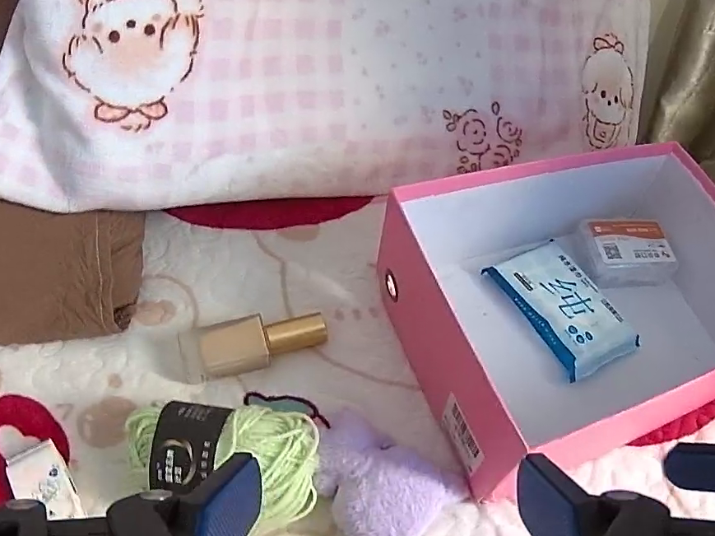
Which way should the gripper drift, left or right, to bump into the blue tissue pack?
Answer:
right
Is this statement true or false: the purple plush is not to the left of the perfume bottle at [234, 347]?
Answer:
true
To slide the pink box at [676, 361] away from the centre of the photo, which side of it should you push on, left or right?
Answer:
left
If a strip of tape covers one side edge of the picture far enough to hide the purple plush but not the blue tissue pack, which edge is it on: left or right?
Answer:
left
